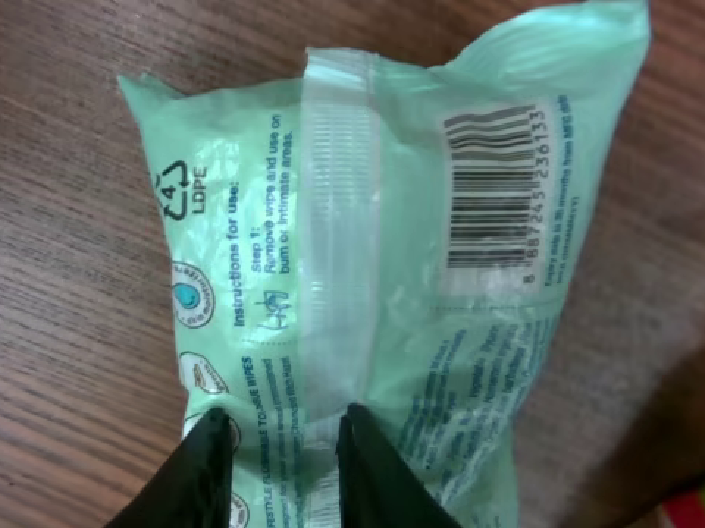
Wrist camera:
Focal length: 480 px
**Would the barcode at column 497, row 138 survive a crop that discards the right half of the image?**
no

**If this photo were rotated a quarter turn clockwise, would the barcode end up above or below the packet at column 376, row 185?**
below

